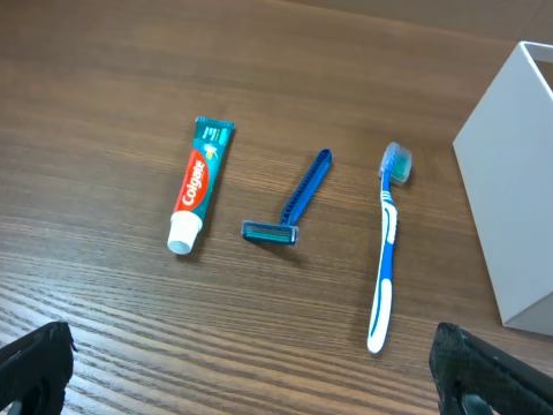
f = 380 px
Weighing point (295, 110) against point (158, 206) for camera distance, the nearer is point (158, 206).
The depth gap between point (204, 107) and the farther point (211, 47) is 75 mm.
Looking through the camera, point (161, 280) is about 236 mm away.
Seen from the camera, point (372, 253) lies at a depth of 273 mm.
